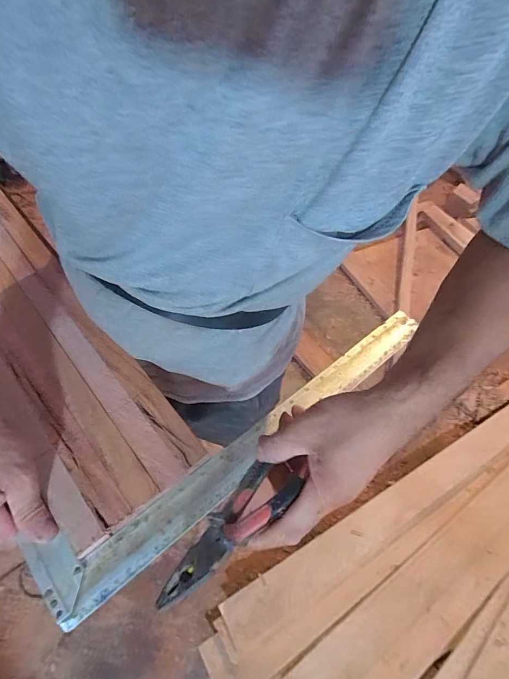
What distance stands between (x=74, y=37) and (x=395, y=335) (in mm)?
448

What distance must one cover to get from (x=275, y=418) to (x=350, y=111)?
313mm

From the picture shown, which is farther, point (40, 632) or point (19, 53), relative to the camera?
point (40, 632)

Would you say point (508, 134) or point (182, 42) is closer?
point (182, 42)

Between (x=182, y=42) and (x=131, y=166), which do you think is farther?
(x=131, y=166)

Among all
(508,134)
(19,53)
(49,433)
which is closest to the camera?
(19,53)

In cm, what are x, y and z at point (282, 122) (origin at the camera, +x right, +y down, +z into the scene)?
(1.5, -11.5, 20.0)

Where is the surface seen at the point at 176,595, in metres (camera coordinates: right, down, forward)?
(-0.059, 0.193, 0.282)

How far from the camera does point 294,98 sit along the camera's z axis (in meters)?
0.190

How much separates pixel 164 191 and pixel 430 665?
3.932ft

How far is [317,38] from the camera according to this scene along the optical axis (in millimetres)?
170

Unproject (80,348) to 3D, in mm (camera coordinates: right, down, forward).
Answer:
(-203, 10, 437)

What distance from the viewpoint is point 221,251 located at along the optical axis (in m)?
0.279

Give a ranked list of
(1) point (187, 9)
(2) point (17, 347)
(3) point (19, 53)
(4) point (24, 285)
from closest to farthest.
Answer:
(1) point (187, 9) → (3) point (19, 53) → (2) point (17, 347) → (4) point (24, 285)

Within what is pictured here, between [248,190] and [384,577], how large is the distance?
112.6 centimetres

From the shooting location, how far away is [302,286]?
0.389m

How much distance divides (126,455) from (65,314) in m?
0.202

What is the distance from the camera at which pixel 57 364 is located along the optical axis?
423mm

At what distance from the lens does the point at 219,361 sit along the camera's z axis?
0.422 metres

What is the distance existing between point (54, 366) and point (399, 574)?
1.052 meters

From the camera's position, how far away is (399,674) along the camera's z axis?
0.887 m

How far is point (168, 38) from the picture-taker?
0.169m

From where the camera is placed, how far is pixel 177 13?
161mm
